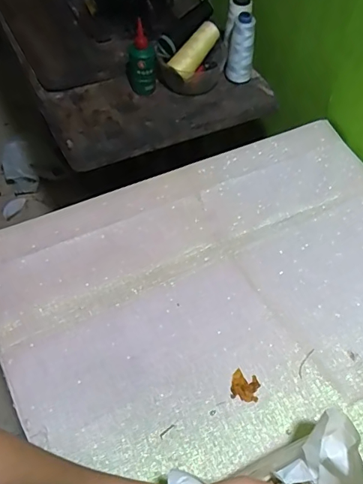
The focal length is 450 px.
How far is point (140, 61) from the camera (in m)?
0.734
